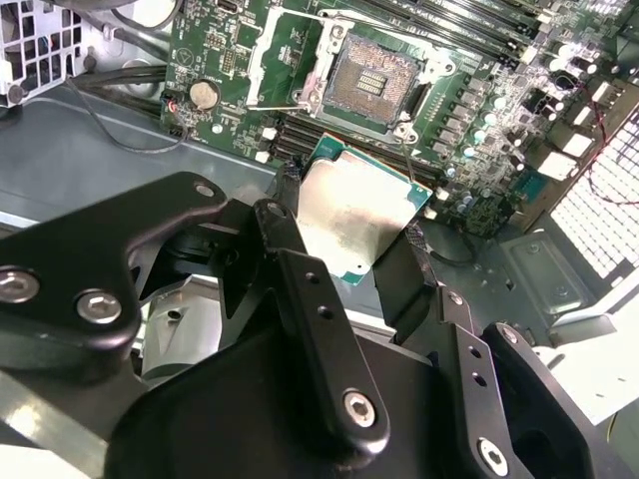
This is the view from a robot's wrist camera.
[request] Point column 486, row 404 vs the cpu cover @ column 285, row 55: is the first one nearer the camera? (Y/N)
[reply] Y
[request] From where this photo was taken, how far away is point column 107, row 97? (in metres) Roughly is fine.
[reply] About 0.31 metres from the camera.
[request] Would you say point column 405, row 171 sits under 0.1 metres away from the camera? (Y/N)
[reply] N
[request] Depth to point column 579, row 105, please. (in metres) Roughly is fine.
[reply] 0.28 metres or so.
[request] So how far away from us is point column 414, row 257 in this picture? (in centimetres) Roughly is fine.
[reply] Maybe 14 centimetres.
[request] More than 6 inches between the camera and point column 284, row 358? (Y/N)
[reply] N
